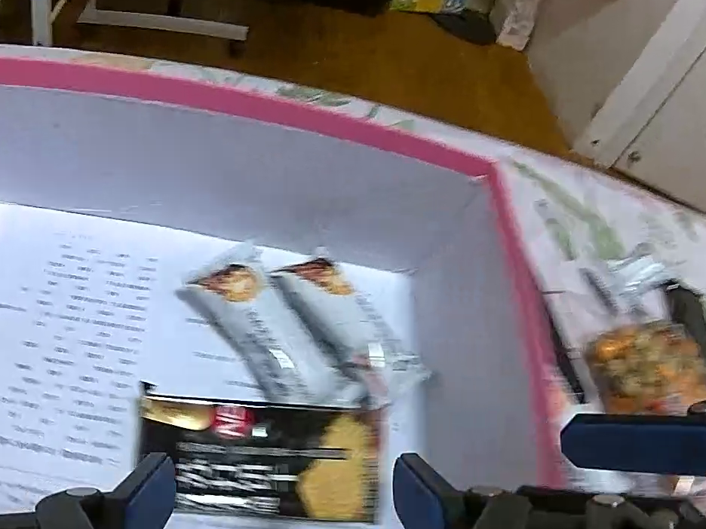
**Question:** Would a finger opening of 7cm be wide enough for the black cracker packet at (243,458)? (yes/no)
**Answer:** Yes

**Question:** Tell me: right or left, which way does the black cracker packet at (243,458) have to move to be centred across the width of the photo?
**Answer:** Right

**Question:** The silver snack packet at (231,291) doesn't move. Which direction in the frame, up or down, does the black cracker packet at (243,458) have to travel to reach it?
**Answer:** Up

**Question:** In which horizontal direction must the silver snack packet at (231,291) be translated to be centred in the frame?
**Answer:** Right

